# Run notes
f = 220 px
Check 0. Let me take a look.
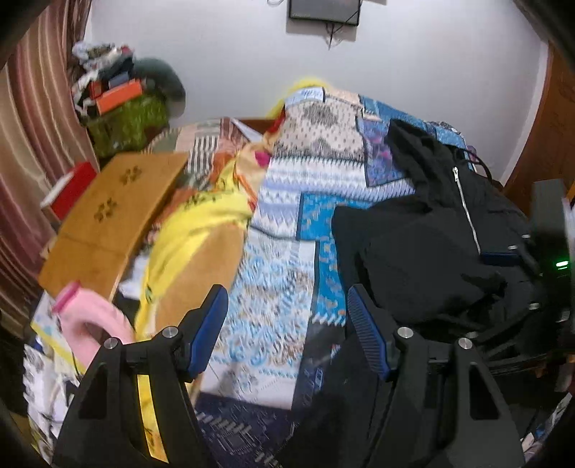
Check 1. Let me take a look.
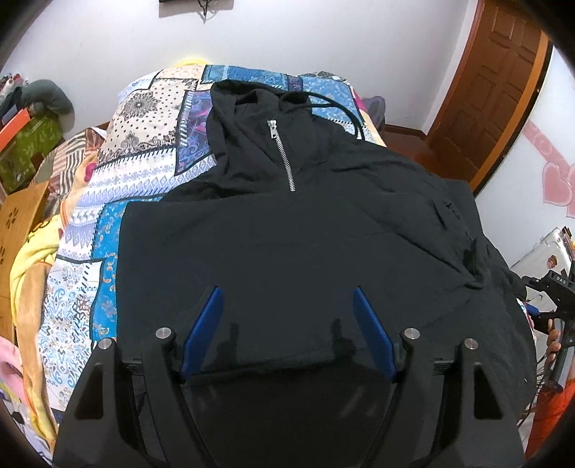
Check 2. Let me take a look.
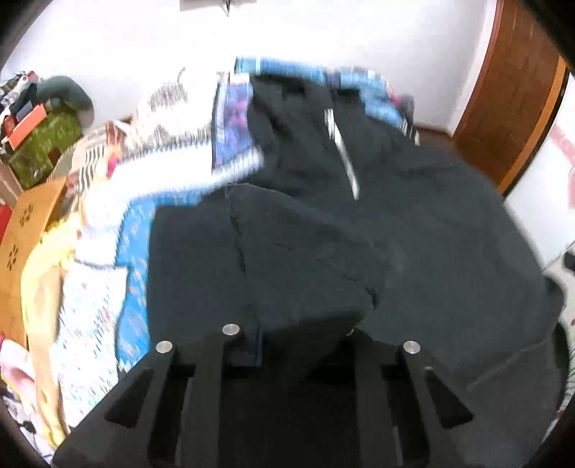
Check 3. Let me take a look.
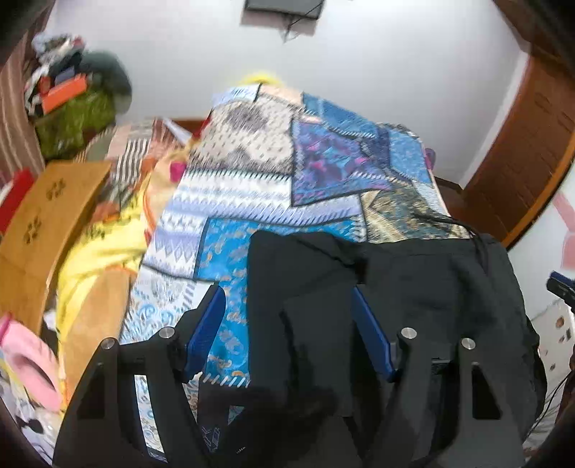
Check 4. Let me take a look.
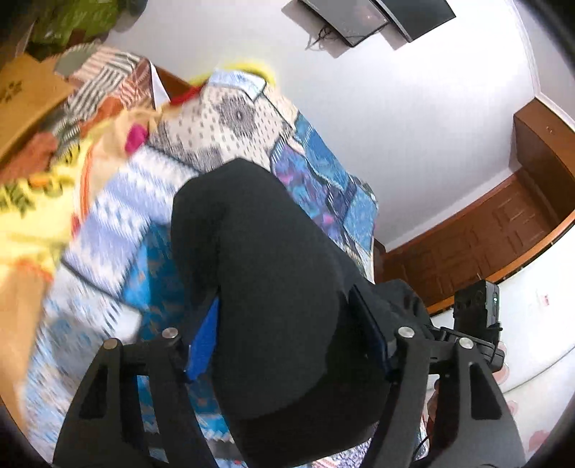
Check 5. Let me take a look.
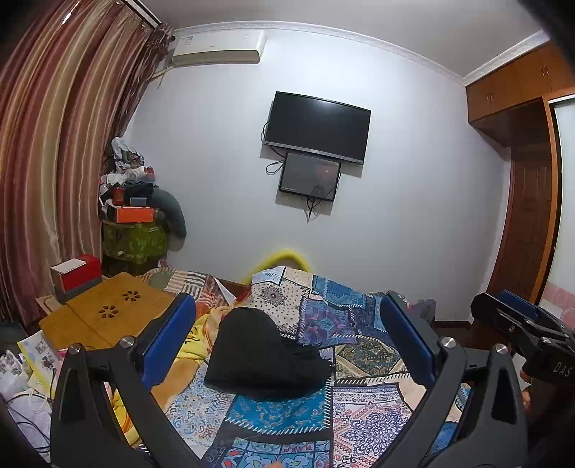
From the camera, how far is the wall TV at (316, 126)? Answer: 142.8 cm
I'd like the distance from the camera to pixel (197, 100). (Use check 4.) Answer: 32.5 cm
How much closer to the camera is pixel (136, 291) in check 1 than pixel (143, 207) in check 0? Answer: 23.3 cm
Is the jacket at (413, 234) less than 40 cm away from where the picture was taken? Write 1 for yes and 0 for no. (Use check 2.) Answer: 1
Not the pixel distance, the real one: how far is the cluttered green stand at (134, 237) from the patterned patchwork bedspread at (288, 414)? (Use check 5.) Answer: 138.5 cm
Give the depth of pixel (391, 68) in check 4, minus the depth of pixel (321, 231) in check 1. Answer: 67.1 cm
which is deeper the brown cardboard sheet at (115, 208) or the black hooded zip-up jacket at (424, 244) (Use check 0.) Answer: the brown cardboard sheet
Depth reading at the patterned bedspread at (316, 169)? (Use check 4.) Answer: 59.6 cm
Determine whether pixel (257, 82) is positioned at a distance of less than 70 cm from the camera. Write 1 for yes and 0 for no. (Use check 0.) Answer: 0
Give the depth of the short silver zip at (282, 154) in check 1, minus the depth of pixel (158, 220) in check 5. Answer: -112.0 cm
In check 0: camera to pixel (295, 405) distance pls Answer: 19.8 cm
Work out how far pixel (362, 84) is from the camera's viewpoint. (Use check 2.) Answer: 52.9 cm
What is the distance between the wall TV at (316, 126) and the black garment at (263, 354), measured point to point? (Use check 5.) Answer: 144.4 cm
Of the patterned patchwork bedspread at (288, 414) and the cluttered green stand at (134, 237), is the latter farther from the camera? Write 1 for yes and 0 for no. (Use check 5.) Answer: 1
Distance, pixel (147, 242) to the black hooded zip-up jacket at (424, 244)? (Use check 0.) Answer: 54.4 cm
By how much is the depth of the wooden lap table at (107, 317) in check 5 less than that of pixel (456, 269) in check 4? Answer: 110.7 cm
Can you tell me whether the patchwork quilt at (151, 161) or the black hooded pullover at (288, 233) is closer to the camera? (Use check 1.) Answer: the black hooded pullover
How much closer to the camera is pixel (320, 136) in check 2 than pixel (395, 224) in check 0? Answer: 7.8 cm
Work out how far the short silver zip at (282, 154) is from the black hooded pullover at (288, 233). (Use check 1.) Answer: 11.6 cm
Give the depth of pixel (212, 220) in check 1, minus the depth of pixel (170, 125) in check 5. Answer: -125.2 cm
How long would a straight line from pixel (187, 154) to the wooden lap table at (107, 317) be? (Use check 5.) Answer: 139.2 cm
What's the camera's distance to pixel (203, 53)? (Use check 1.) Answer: 87.9 cm
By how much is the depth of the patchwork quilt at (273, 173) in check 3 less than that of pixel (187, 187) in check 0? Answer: 16.0 cm
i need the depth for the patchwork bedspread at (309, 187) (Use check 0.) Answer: 44.1 cm
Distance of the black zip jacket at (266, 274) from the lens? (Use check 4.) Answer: 10.1 cm
